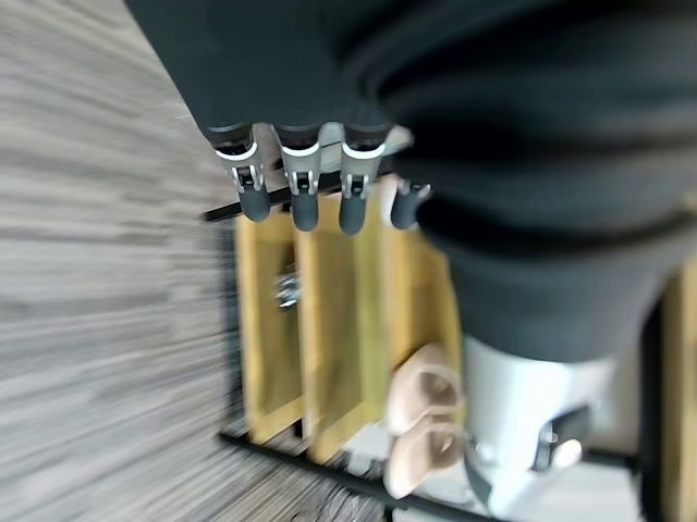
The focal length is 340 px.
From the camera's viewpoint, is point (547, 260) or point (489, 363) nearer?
point (547, 260)

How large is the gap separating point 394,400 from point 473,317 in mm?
441

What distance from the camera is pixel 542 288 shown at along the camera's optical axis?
2.82 inches

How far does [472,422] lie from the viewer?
13.7 centimetres

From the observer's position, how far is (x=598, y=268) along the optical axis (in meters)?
0.064

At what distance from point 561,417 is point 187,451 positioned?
775 millimetres

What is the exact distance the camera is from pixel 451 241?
0.254 ft

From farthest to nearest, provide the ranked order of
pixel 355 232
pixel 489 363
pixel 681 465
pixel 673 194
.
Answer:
pixel 681 465, pixel 355 232, pixel 489 363, pixel 673 194

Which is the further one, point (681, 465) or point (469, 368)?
point (681, 465)

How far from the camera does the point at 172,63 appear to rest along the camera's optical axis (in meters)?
0.069

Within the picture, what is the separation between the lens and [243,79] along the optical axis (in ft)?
0.239

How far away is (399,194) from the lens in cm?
14.2

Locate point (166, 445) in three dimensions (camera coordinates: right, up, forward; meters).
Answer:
(-0.366, -0.323, 0.661)

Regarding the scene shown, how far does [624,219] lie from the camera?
0.197 ft

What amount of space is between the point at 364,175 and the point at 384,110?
0.241ft

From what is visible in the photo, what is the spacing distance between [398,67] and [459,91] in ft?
0.041

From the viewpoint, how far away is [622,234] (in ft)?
0.205

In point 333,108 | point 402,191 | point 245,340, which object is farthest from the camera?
point 245,340

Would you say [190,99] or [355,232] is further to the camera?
[355,232]

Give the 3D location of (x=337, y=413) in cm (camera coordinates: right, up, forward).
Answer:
(-3.2, -26.6, 67.2)

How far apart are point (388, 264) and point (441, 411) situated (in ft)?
0.873

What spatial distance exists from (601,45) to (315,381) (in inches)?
25.23

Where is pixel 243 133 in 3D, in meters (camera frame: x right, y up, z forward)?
(-0.034, 0.046, 0.105)
